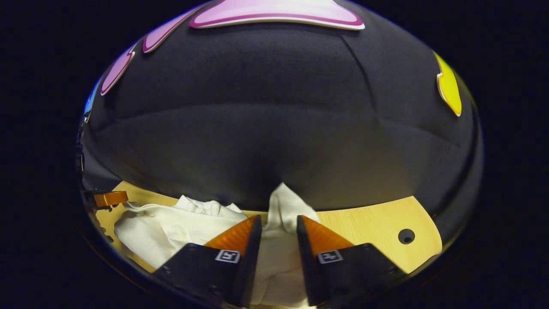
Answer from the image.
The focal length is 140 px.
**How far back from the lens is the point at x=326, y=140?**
5.5 inches

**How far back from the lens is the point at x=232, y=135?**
5.4 inches

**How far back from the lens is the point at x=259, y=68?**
3.5 inches

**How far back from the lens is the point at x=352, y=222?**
8.9 inches

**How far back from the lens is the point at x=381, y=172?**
6.8 inches

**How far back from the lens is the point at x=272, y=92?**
4.1 inches

